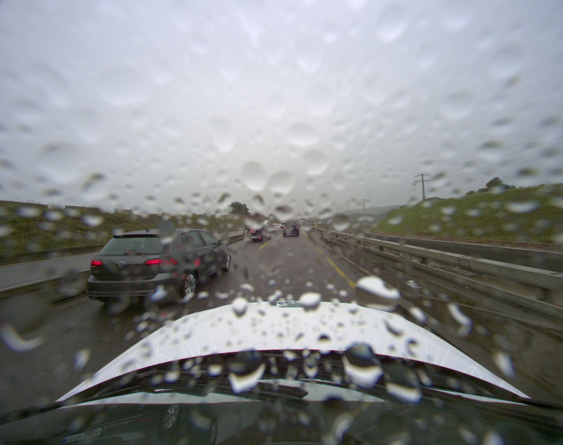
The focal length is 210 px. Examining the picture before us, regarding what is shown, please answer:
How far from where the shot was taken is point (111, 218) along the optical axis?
2429cm

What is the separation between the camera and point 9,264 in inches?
356

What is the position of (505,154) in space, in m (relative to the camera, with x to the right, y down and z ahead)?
(2.00, -0.60, 1.92)

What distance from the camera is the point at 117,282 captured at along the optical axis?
10.5 feet

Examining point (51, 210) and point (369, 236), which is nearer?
point (369, 236)

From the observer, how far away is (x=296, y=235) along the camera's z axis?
22490 mm

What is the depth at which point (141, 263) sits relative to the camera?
328 centimetres

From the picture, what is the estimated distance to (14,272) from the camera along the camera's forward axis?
23.7ft

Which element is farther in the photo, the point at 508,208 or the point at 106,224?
the point at 106,224

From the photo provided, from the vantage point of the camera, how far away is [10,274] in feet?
23.5

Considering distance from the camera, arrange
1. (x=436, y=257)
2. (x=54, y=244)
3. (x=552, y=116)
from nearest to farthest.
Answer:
(x=552, y=116) → (x=436, y=257) → (x=54, y=244)

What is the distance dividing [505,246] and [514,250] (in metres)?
0.11

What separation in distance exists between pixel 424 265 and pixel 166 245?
4.90 m

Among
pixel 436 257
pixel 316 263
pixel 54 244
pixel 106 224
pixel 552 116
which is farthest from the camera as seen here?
pixel 106 224

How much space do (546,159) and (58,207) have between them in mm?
30511

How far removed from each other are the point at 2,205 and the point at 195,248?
858 inches

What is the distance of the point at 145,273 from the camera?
10.7 feet

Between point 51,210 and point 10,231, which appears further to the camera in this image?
point 51,210

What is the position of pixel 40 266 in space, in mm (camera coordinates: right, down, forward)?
(-9804, 1803, 8421)

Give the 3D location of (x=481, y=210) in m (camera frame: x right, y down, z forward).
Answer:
(1.91, -0.10, 2.06)

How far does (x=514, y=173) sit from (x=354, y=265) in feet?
17.7

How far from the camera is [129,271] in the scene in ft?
10.3

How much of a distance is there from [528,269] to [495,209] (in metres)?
0.58
